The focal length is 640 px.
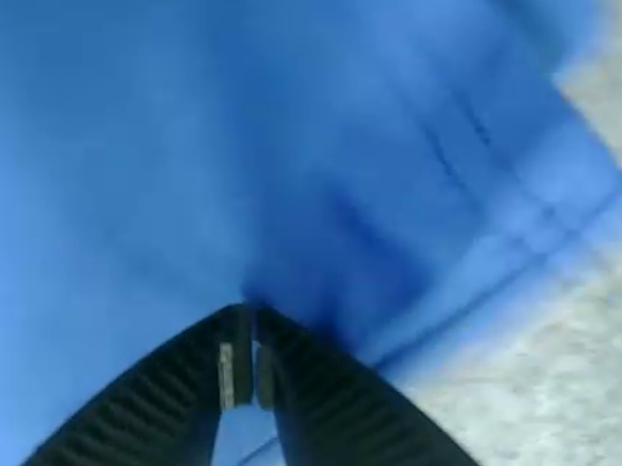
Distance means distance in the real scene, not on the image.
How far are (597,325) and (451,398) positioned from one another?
0.144 ft

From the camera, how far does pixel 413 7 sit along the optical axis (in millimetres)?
117

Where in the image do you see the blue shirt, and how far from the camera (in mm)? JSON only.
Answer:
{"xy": [117, 89], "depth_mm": 120}

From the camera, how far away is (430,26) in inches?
4.68

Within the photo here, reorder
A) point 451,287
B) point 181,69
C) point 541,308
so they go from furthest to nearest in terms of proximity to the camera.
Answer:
point 541,308, point 451,287, point 181,69

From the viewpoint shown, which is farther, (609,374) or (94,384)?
(609,374)

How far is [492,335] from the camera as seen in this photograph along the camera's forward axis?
17.5 centimetres

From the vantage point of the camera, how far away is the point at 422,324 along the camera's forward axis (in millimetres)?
156

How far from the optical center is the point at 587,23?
13.1cm

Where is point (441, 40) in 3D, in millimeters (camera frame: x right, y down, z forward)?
(24, -36, 121)

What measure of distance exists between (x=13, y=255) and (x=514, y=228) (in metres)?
0.109

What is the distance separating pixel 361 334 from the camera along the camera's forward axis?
0.156 metres

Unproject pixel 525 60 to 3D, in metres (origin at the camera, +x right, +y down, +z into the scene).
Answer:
(0.041, -0.033, 0.125)

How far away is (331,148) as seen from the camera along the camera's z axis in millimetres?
130

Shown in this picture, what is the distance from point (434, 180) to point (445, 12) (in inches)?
1.36

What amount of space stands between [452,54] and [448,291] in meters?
0.056

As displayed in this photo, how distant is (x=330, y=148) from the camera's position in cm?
13.0

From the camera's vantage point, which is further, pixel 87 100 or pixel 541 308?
pixel 541 308
